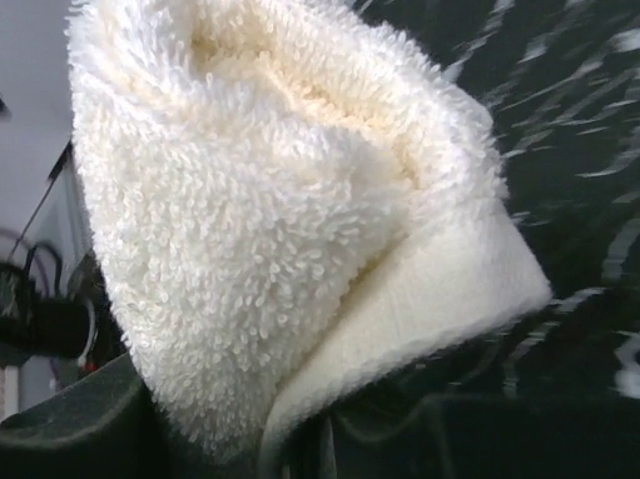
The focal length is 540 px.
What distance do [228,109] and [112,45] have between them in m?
0.02

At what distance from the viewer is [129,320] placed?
8.7cm

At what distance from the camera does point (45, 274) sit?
0.68 metres

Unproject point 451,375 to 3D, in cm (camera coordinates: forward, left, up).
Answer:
(27.4, -6.4, -6.8)

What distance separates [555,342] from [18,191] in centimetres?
73.0

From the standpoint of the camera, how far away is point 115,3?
81mm

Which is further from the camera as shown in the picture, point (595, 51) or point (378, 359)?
point (595, 51)

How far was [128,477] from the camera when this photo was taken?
64mm

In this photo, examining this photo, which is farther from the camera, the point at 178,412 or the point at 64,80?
the point at 64,80

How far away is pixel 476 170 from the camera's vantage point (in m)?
0.09

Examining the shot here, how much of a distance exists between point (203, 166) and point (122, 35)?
0.080ft

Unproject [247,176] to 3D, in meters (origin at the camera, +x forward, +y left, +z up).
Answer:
(0.077, 0.010, 0.009)

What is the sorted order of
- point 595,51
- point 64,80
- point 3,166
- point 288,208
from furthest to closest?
1. point 3,166
2. point 64,80
3. point 595,51
4. point 288,208

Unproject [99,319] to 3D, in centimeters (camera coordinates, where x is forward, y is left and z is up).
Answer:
(53.0, 22.4, -8.1)

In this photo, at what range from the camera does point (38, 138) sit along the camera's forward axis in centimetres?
68.9

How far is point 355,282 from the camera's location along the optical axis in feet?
0.29

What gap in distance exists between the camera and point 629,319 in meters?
0.23

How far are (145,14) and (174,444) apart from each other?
0.07m

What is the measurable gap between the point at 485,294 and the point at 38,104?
0.71 meters

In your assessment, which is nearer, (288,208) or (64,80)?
(288,208)

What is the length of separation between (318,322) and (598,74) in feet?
0.78

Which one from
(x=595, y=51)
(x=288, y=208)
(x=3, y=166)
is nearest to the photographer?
(x=288, y=208)

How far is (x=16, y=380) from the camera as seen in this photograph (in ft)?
2.15
